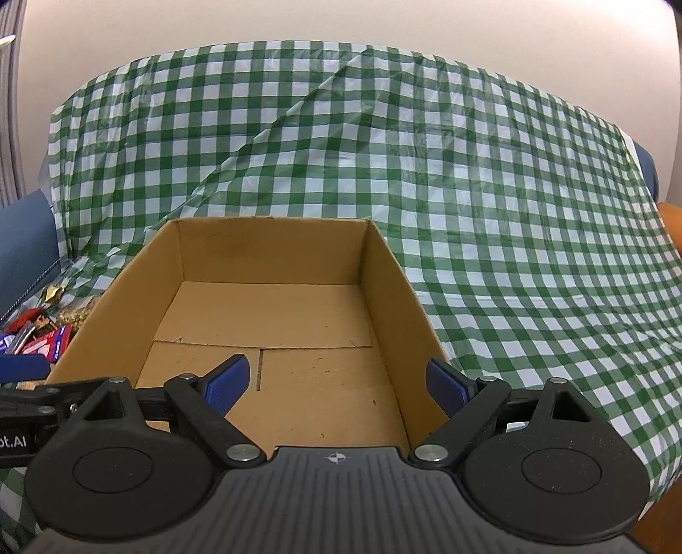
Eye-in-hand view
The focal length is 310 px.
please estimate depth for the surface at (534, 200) 599 mm
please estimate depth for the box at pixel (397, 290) 312 mm
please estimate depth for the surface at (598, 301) 507 mm
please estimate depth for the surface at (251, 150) 568 mm
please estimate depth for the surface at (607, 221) 601 mm
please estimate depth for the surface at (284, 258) 434 mm
